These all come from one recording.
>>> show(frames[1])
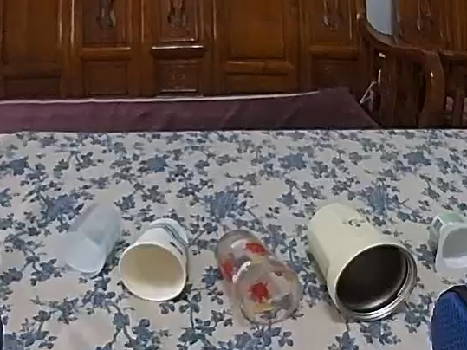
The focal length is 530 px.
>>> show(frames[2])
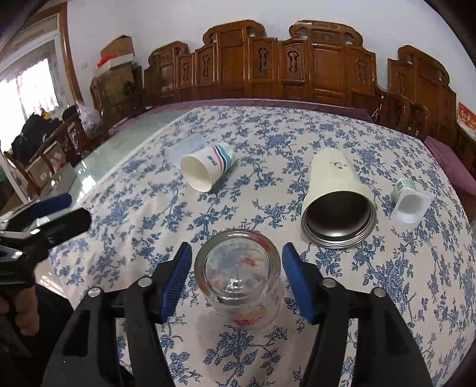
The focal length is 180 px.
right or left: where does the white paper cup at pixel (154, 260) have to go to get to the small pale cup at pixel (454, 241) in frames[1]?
Right.
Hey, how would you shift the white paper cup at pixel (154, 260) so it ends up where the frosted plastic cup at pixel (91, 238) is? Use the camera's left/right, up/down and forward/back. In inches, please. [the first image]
Left: 3.0 in, up: 0.6 in, forward: 1.6 in.
